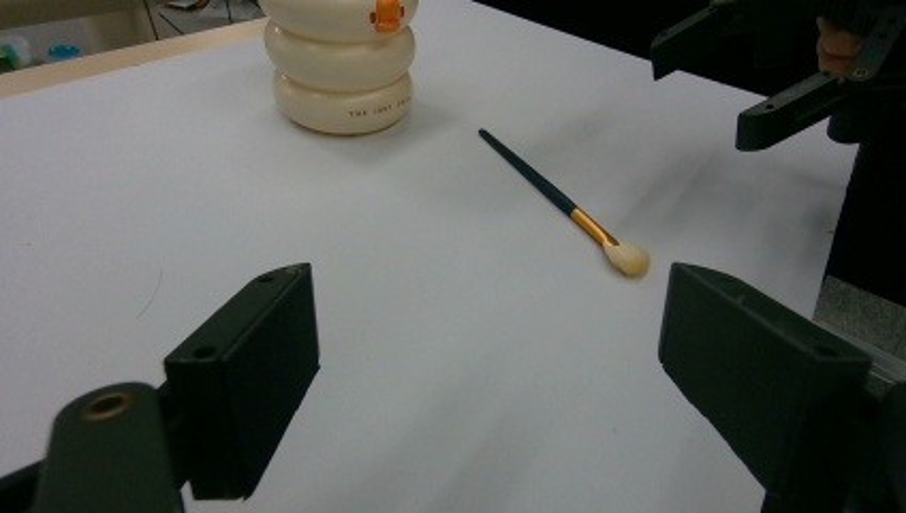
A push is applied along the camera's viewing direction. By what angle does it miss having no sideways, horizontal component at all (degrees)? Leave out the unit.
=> 46
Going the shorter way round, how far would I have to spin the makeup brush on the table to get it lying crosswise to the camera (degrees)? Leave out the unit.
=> 38
